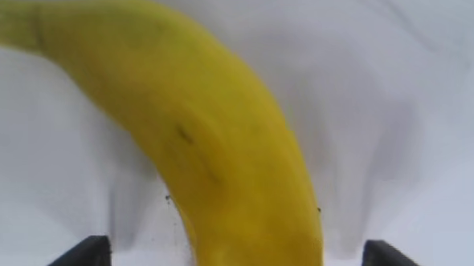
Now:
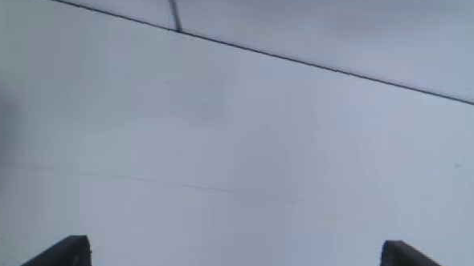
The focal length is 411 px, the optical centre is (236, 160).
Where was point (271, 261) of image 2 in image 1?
out of view
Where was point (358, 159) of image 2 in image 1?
out of view
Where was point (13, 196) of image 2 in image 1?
out of view
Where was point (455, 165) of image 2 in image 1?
out of view
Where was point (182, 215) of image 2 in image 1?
out of view
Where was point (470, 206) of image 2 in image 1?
out of view
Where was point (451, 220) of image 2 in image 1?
out of view
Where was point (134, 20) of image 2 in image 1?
out of view
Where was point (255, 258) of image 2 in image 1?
out of view
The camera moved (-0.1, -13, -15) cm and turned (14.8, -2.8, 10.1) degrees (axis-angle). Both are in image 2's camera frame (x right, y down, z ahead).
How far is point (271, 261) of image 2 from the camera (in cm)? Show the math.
Same point in image 1: out of view, so can't triangulate
Estimated depth: about 27.6 cm
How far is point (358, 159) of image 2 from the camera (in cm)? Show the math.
Same point in image 1: out of view, so can't triangulate
Estimated depth: about 28.3 cm
